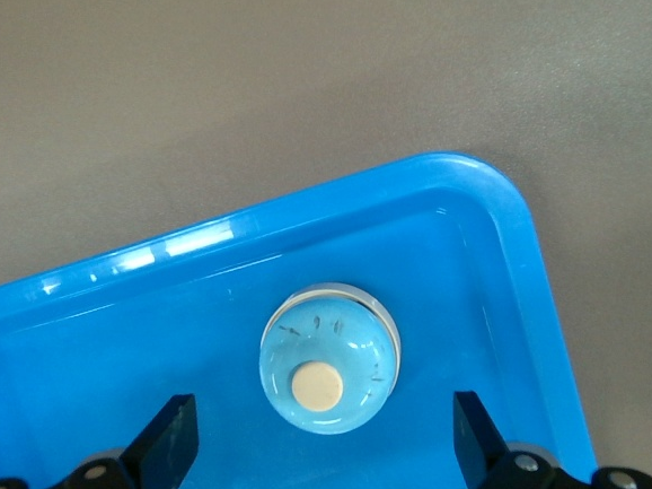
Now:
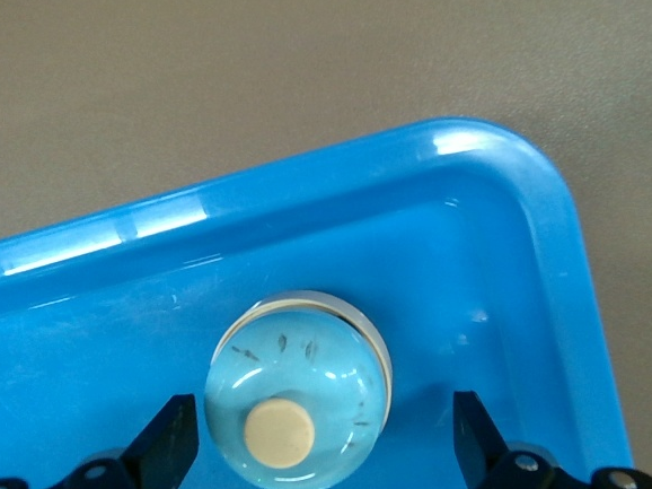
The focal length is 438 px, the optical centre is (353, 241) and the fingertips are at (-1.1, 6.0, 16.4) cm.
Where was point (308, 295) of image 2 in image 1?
[334, 286]
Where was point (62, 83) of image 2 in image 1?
[136, 128]
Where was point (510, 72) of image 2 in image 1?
[485, 107]
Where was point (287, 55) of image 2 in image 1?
[310, 100]
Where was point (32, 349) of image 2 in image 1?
[115, 334]
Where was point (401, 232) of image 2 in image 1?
[403, 236]
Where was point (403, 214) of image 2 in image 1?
[404, 221]
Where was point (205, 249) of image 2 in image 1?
[252, 254]
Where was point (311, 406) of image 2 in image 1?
[339, 367]
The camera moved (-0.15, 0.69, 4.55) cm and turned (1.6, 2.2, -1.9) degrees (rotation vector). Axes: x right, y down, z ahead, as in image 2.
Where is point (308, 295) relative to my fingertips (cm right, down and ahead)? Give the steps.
Match in image 1: (334, 286)
Lens distortion: small
Without the rotation = (334, 286) rotated by (-1.6, -2.2, 1.9) degrees = (315, 298)
Shift in x = 315 - 308 = 7 px, too small to triangulate
Estimated depth ~ 15.3 cm
Right of the camera = (x - centre x) * depth / focal length = (308 - 353) * 15.3 / 438 = -1.6 cm
Down from the camera = (y - centre y) * depth / focal length = (295 - 241) * 15.3 / 438 = 1.9 cm
Offset = (right, down, depth) - fingertips = (-1.6, 1.9, 15.3) - (-1.1, 6.0, 16.4) = (-0.5, -4.1, -1.1) cm
Between the fingers? no
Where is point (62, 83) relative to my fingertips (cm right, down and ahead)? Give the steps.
Match in image 1: (136, 128)
Lens distortion: small
Without the rotation = (136, 128) rotated by (-1.6, -2.2, 1.9) degrees = (120, 131)
Shift in x = 120 - 62 = 58 px
Pixels from centre = 120 - 353 = -233 px
Depth = (focal length * move right - pixels from centre * move ahead) / shift = (438 * (-0.15) - (-233) * 4.55) / 58 = (-65.7 - (-1060.15)) / 58 = 994.45 / 58 = 17.1 cm
Right of the camera ~ -11.5 cm
Down from the camera ~ -6.3 cm
Offset = (right, down, depth) - fingertips = (-11.5, -6.3, 17.1) - (-1.1, 6.0, 16.4) = (-10.4, -12.3, 0.7) cm
Between the fingers? no
